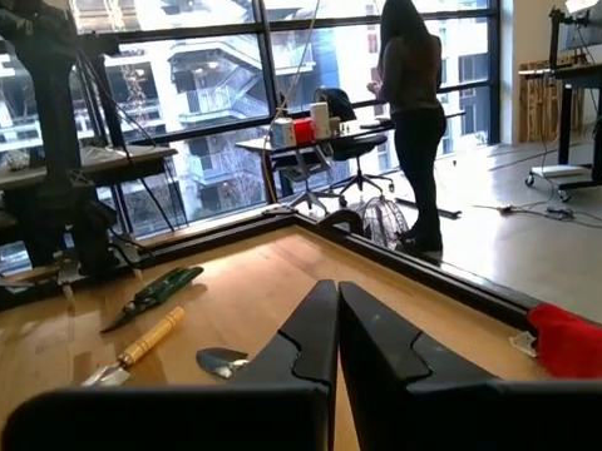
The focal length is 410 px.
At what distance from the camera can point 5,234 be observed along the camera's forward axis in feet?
3.180

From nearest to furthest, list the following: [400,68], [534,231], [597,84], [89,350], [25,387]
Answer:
[25,387] < [89,350] < [400,68] < [534,231] < [597,84]

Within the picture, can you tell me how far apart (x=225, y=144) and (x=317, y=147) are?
4.188 ft

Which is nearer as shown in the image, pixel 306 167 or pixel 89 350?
pixel 89 350

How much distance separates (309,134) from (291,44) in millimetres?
1759

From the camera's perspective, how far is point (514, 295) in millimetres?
429

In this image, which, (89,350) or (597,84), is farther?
(597,84)

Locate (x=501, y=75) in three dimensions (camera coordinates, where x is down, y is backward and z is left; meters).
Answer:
(-1.871, -5.018, -2.494)

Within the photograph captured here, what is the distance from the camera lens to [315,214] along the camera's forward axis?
32.19 inches

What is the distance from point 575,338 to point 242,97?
146.48 inches

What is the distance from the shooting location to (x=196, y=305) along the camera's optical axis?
553 millimetres

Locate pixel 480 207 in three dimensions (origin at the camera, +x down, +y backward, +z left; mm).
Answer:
(-151, -3350, -1491)

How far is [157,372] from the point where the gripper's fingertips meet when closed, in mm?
372

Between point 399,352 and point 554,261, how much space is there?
8.869ft

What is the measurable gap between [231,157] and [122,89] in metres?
1.044

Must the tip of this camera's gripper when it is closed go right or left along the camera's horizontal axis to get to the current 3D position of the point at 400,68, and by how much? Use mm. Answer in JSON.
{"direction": "right", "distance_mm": 469}

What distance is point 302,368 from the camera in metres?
0.061

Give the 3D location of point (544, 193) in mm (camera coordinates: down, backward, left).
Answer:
(-273, -3423, -2076)

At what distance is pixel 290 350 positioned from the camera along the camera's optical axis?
0.067 m

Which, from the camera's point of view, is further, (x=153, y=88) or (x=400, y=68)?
(x=153, y=88)

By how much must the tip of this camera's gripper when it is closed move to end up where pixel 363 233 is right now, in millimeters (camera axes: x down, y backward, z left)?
(-4, -643, -103)

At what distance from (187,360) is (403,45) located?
1.898 meters

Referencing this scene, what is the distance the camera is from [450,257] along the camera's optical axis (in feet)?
8.423

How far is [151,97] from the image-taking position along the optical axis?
135.08 inches

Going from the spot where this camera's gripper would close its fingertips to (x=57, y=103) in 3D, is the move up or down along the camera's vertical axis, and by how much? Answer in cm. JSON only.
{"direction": "up", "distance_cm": 20.6}

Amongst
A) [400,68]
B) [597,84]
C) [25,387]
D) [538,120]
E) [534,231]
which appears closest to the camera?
[25,387]

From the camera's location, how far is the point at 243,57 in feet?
12.087
